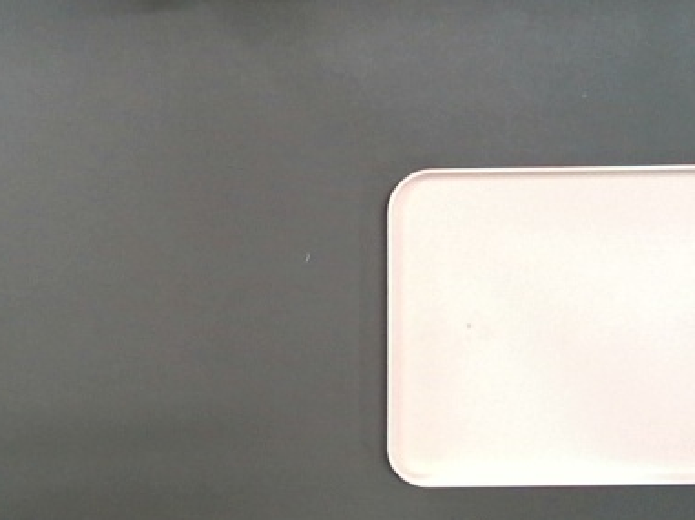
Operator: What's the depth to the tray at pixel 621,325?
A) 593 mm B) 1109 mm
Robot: A
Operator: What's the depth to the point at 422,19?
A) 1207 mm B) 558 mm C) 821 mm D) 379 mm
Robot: B
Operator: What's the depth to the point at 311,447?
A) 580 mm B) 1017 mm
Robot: A
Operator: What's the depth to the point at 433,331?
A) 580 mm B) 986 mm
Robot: A
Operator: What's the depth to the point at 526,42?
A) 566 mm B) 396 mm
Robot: A
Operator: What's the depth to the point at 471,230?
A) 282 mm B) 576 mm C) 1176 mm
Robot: B
